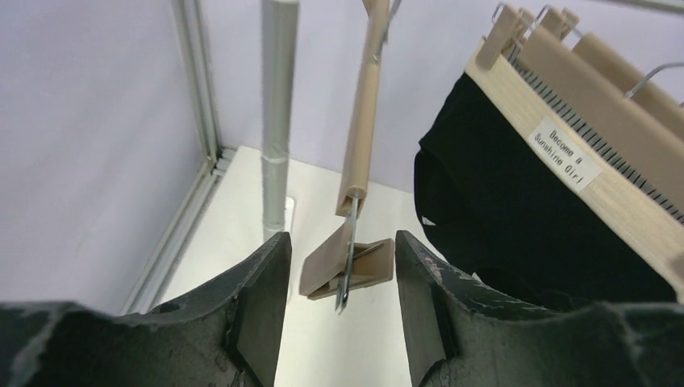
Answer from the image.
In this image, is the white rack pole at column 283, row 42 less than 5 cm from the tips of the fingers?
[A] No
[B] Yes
A
